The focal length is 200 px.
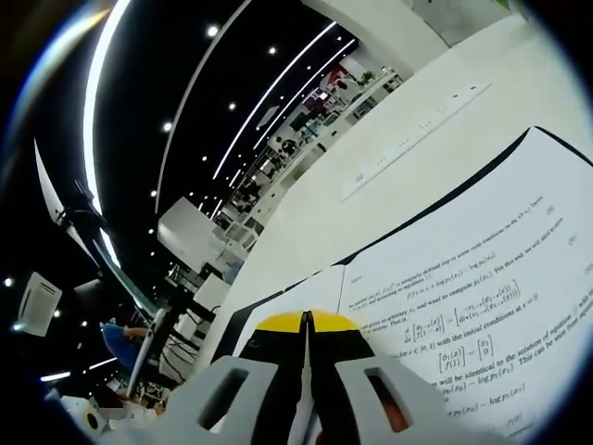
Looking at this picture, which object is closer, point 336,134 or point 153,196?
point 336,134

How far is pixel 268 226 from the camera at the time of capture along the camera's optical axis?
0.746 metres

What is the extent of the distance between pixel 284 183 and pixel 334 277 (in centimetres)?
256.5

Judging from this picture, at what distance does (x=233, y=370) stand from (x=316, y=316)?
5.9 centimetres

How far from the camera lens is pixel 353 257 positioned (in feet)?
0.579

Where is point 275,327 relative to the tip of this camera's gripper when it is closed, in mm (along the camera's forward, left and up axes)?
(-41, 17, 13)

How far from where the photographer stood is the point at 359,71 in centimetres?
496.1

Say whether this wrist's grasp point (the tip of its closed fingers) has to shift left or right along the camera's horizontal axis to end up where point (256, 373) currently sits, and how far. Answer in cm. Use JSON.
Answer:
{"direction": "left", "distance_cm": 2.0}

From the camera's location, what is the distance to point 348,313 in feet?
0.404

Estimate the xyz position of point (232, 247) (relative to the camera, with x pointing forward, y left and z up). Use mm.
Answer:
(3281, 1259, -368)

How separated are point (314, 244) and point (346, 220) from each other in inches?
2.31

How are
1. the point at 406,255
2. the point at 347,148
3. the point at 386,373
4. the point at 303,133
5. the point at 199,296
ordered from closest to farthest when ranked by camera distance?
the point at 386,373, the point at 406,255, the point at 347,148, the point at 199,296, the point at 303,133

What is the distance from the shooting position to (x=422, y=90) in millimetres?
332

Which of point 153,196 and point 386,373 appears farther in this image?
point 153,196

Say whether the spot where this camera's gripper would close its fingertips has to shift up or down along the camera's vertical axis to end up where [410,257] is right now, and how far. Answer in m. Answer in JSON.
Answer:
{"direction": "up", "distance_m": 0.043}

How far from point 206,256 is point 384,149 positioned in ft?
14.060

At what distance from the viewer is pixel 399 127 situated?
29.9 centimetres

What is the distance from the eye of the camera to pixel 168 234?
12.383 feet

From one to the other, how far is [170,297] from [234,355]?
34.9 centimetres

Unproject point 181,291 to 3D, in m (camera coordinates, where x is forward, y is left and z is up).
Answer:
(0.469, 0.357, -0.188)

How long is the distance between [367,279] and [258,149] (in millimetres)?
6021

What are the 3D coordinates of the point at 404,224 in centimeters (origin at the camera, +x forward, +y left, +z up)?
(14.3, -8.1, 0.2)

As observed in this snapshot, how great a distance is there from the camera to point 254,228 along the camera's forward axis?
3.080 meters

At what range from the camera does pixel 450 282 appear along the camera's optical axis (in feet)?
0.246

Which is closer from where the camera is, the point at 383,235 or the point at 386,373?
the point at 386,373

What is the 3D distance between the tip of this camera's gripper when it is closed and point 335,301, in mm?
28

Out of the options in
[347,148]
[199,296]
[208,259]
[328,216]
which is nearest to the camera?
[328,216]
